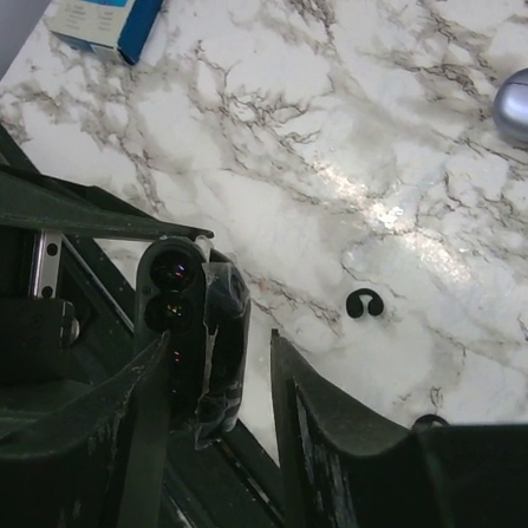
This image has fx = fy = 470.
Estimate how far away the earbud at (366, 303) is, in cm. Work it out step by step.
Actual size ≈ 2.6 cm
Opposite edges: (346, 303), (383, 303)
Apparent size = 383 - 346 = 37 px
Depth = focal length × actual size / apparent size = 470 × 2.6 / 37 = 33.0 cm
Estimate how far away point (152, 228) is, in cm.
16.5
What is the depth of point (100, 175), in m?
0.489
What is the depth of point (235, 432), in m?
0.381
